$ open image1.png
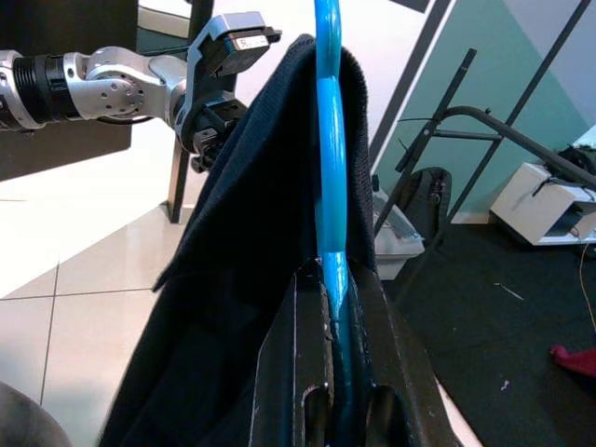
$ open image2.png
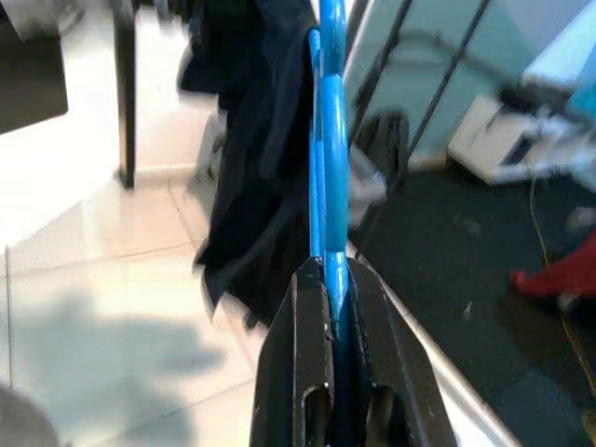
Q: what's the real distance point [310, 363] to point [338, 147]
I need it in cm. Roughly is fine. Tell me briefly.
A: They're about 5 centimeters apart.
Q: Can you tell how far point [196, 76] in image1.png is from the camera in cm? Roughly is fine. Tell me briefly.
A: Somewhere near 31 centimeters.
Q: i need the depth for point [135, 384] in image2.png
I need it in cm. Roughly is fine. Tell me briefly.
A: Roughly 100 centimeters from the viewpoint.
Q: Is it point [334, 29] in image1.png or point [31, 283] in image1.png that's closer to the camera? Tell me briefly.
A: Point [334, 29] in image1.png, it seems.
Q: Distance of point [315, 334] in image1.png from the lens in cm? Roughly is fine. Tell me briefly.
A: It's about 7 centimeters away.
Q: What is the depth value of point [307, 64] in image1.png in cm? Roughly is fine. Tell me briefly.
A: It's roughly 10 centimeters from the lens.
